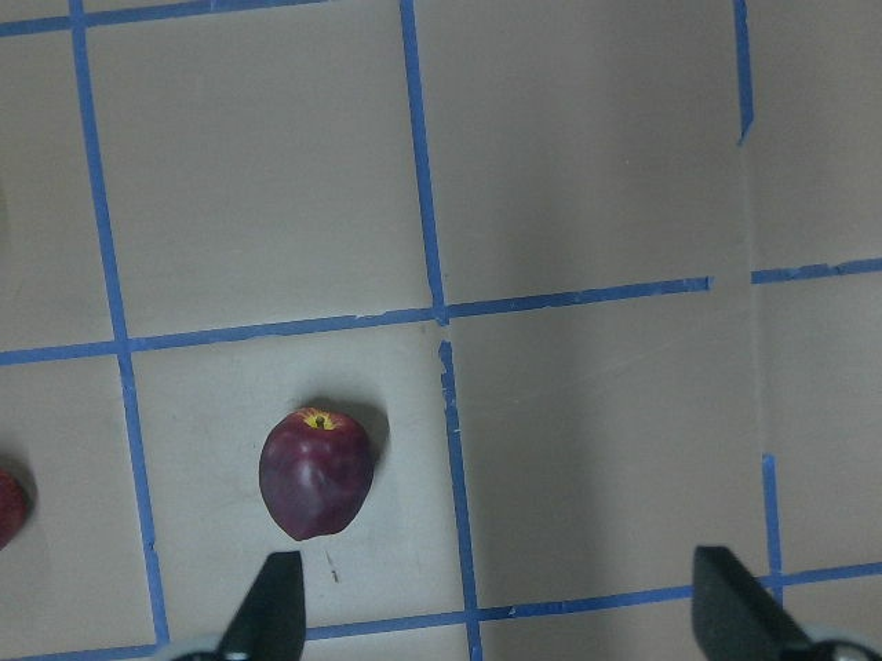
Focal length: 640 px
the dark maroon apple at (314, 473) horizontal side vs hand	Left
depth at the dark maroon apple at (314, 473)	419 millimeters
